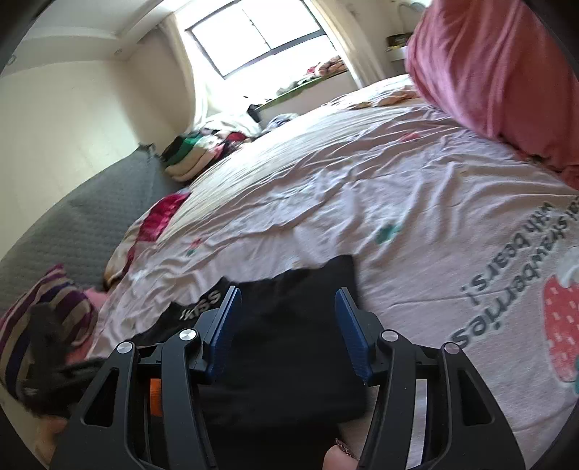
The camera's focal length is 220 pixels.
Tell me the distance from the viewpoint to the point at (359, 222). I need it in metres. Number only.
0.283
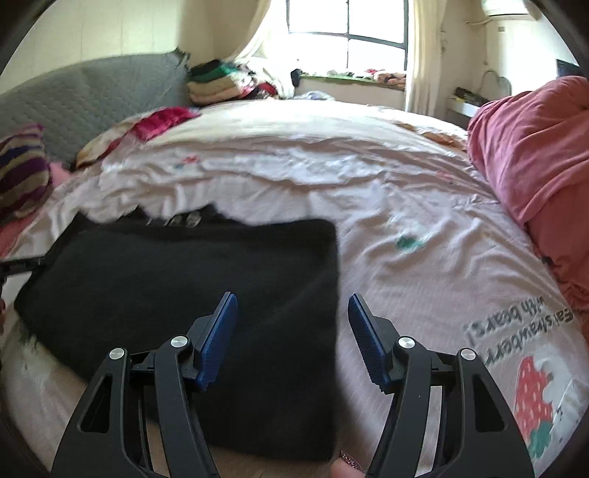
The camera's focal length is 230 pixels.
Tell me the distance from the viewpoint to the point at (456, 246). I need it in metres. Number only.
0.224
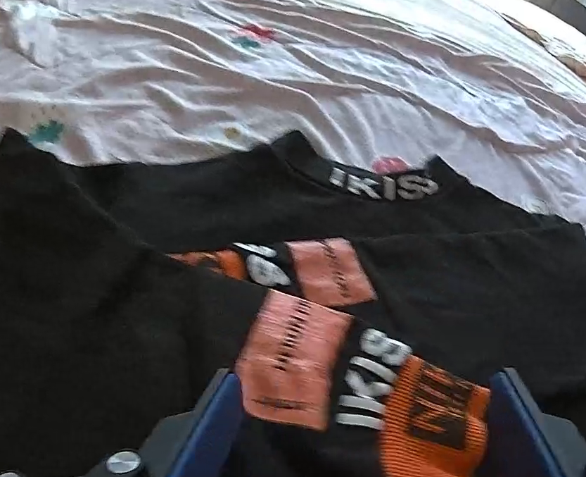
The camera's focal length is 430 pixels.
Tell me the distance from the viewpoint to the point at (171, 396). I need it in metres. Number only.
0.163
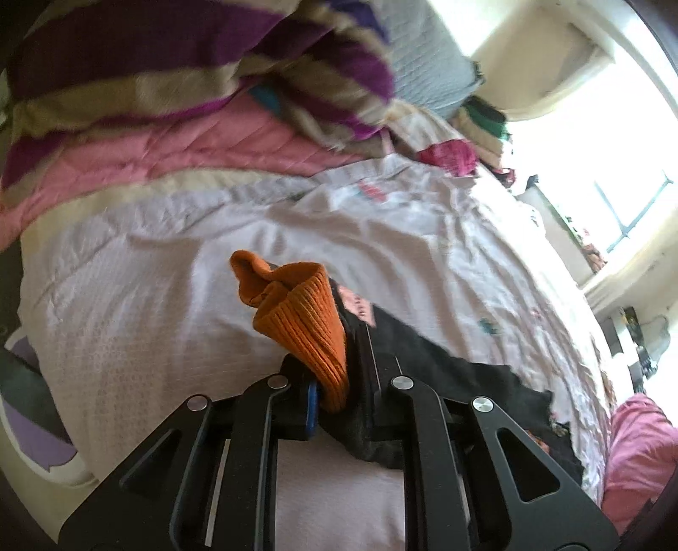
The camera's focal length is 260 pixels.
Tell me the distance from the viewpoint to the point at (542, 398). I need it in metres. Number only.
0.288
